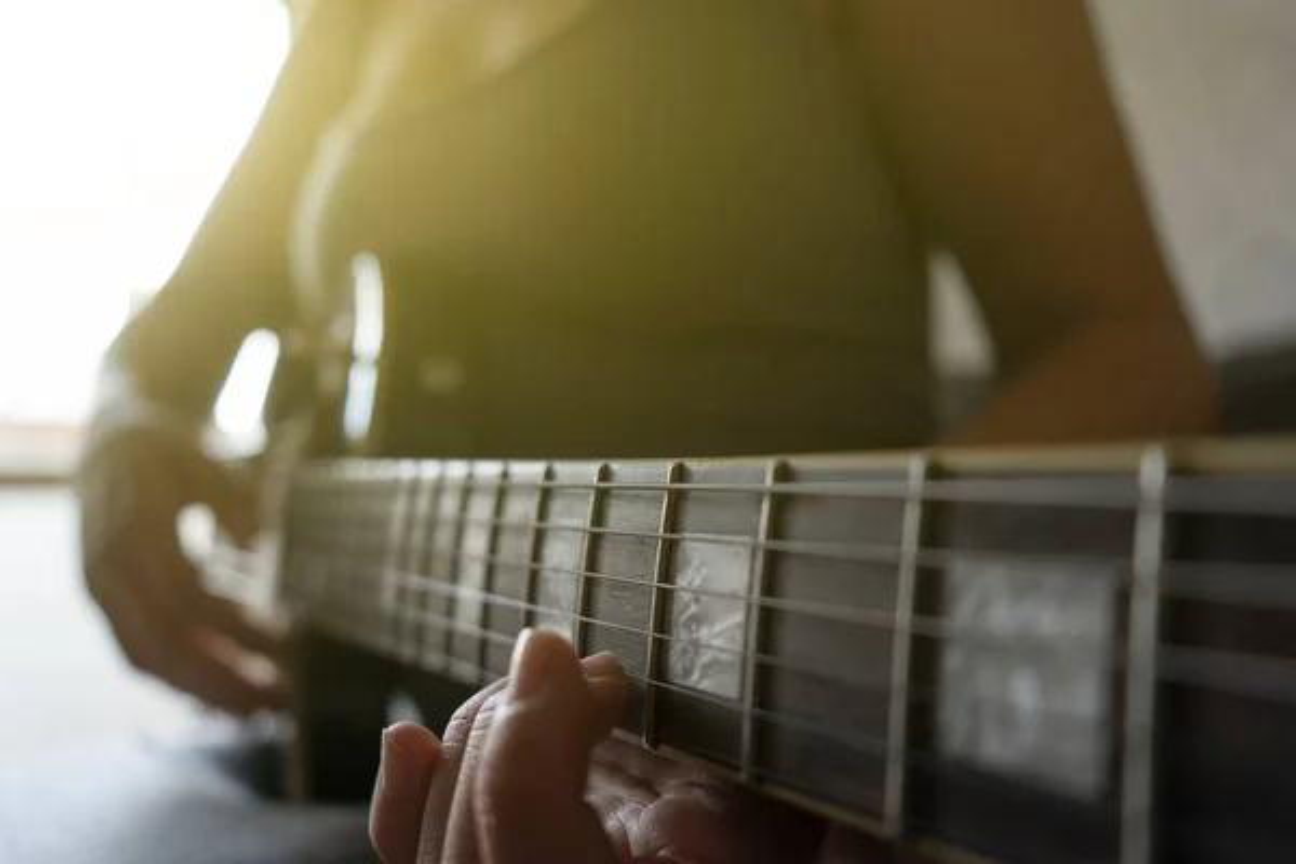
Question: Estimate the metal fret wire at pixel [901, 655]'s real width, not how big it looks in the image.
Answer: 0.2 centimetres

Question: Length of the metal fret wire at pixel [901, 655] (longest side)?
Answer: 4.9 centimetres

